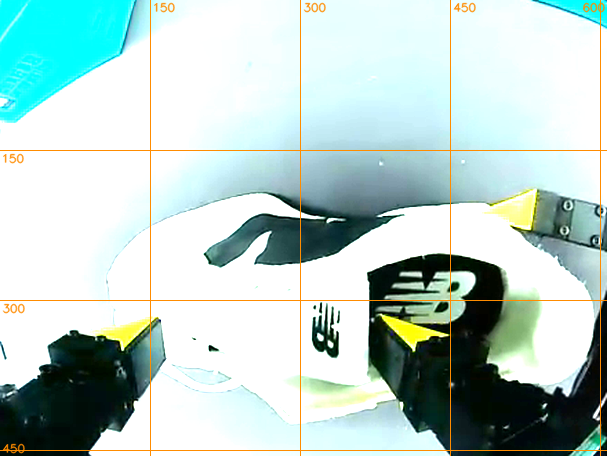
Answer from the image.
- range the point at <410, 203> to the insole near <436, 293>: 6.5 cm
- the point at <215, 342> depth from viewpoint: 12.5 cm
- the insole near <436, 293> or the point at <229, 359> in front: The point at <229, 359>
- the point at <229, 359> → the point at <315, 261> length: 6.2 cm
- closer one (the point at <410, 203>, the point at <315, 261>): The point at <315, 261>
